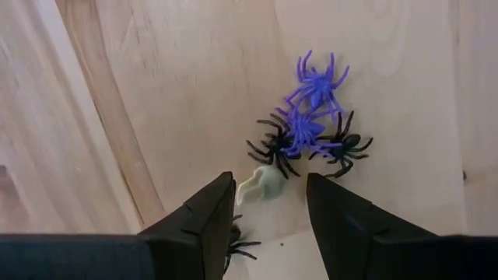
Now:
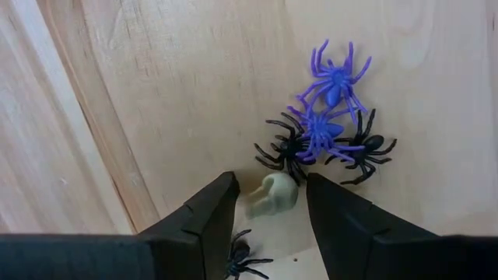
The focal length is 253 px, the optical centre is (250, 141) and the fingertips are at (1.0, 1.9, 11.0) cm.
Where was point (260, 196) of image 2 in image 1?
[250, 185]
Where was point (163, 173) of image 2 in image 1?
[166, 163]
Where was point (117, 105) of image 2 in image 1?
[126, 101]
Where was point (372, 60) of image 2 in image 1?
[350, 69]
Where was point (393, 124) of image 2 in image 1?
[369, 124]
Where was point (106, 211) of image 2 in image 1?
[113, 196]
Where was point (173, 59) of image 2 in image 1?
[177, 62]
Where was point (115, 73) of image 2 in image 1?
[125, 73]
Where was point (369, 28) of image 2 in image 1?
[351, 40]
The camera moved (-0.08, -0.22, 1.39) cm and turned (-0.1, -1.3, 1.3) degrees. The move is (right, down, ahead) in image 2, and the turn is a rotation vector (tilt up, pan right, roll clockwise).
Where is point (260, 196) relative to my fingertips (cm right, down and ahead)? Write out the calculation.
Match in image 1: (250, 185)
Lens distortion: small
Without the rotation = (250, 185) rotated by (0.1, 1.3, -1.3) degrees = (257, 184)
Shift in y = 184 - 196 = -12 px
Pixels from centre = 184 - 141 = 43 px
Depth = (focal length * move down - pixels from centre * move ahead) / shift = (253 * (-0.22) - 43 * 1.39) / (-12) = (-55.66 - 59.77) / (-12) = -115.43 / (-12) = 9.6 cm
Right of the camera = (x - centre x) * depth / focal length = (260 - 250) * 9.6 / 253 = 0.4 cm
Down from the camera = (y - centre y) * depth / focal length = (196 - 141) * 9.6 / 253 = 2.1 cm
Offset = (right, down, depth) - fingertips = (0.4, 2.1, 9.6) - (1.0, 1.9, 11.0) = (-0.6, 0.2, -1.4) cm
Between the fingers? yes
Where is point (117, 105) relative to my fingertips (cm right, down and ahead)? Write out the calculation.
Match in image 1: (126, 101)
Lens distortion: small
Without the rotation = (126, 101) rotated by (0.1, 1.3, -1.3) degrees = (132, 104)
Shift in x = 132 - 117 = 15 px
Pixels from centre = 132 - 250 = -118 px
Depth = (focal length * move right - pixels from centre * move ahead) / shift = (253 * (-0.08) - (-118) * 1.39) / 15 = (-20.24 - (-164.02)) / 15 = 143.78 / 15 = 9.6 cm
Right of the camera = (x - centre x) * depth / focal length = (117 - 250) * 9.6 / 253 = -5.0 cm
Down from the camera = (y - centre y) * depth / focal length = (105 - 141) * 9.6 / 253 = -1.4 cm
Offset = (right, down, depth) - fingertips = (-5.0, -1.4, 9.6) - (1.0, 1.9, 11.0) = (-6.0, -3.3, -1.4) cm
Between the fingers? no
